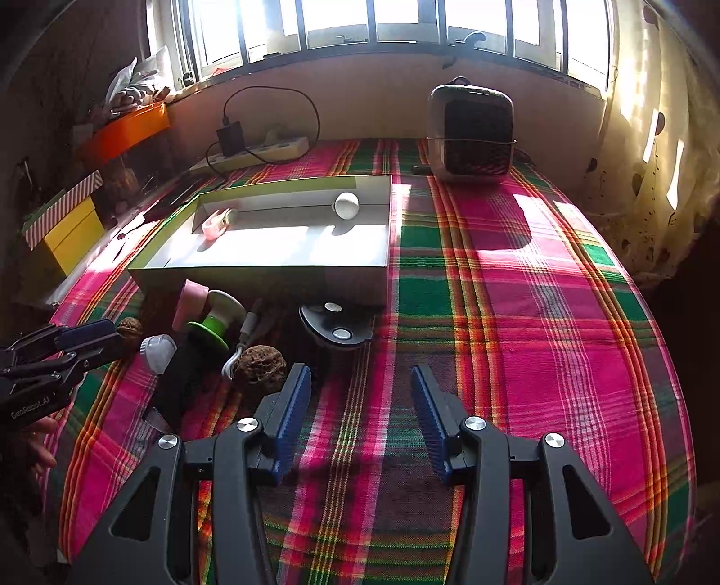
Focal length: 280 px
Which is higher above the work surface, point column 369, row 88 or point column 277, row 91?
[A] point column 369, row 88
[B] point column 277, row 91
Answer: B
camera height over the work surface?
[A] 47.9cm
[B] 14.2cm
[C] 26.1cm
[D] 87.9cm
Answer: B
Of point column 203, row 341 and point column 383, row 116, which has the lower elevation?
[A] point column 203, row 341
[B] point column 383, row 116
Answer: A
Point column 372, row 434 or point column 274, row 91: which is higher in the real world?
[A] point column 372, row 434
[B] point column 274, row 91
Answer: B
